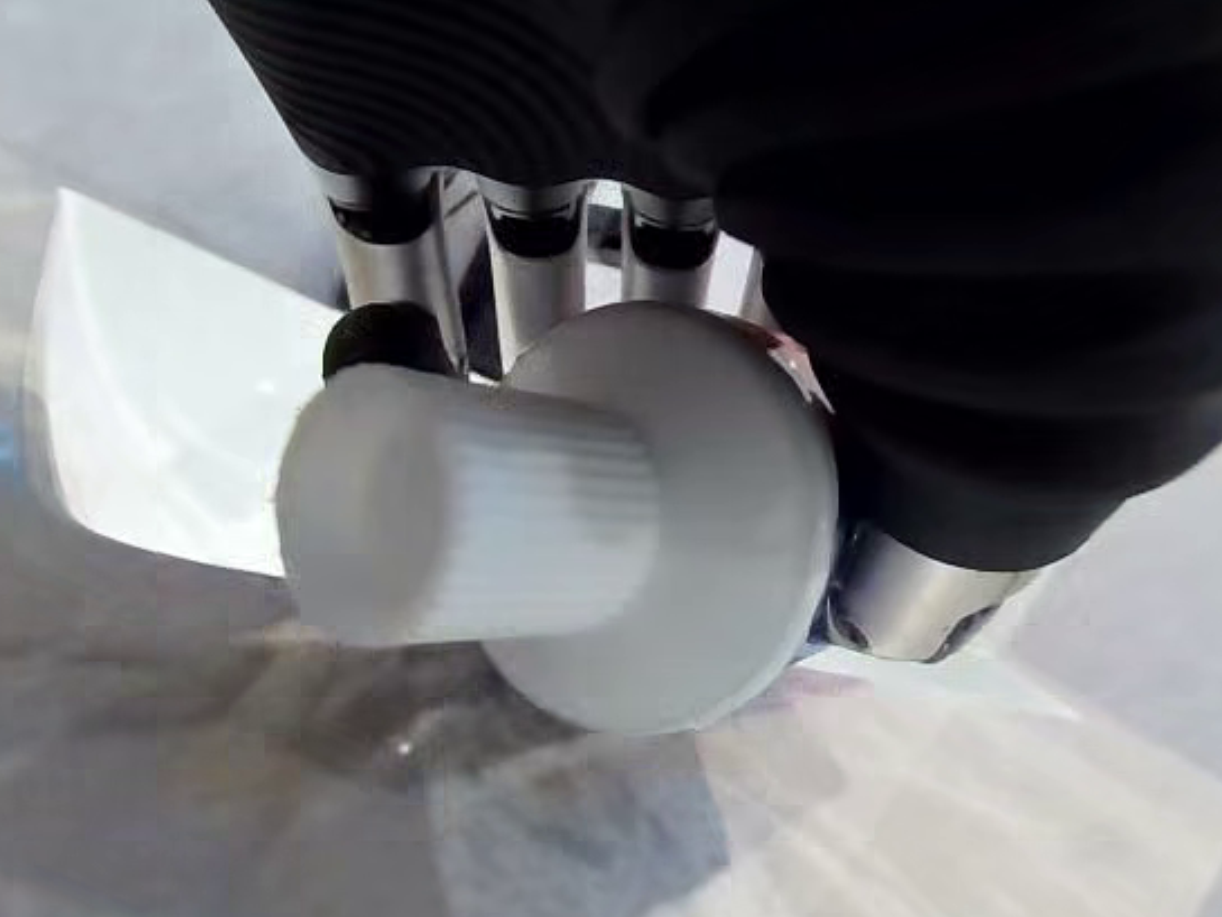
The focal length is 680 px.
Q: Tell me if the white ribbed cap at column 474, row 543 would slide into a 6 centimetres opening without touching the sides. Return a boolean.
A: True
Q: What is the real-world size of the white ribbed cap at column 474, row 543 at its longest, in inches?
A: 1.8 inches.
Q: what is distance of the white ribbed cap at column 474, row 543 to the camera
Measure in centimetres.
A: 6.0 centimetres.
